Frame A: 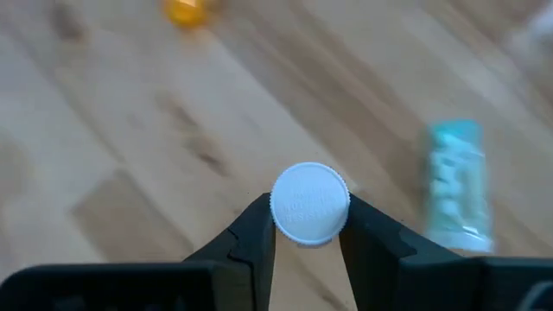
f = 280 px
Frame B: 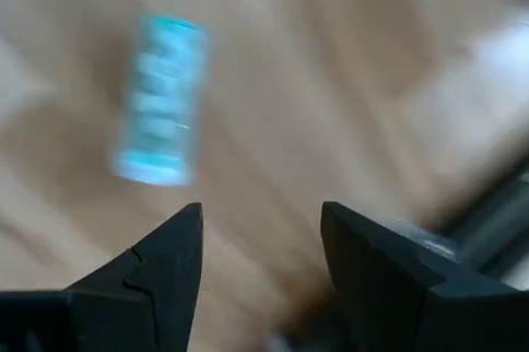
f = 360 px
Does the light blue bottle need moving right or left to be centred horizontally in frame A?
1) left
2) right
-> 1
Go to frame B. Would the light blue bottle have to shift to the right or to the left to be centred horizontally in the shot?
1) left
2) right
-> 2
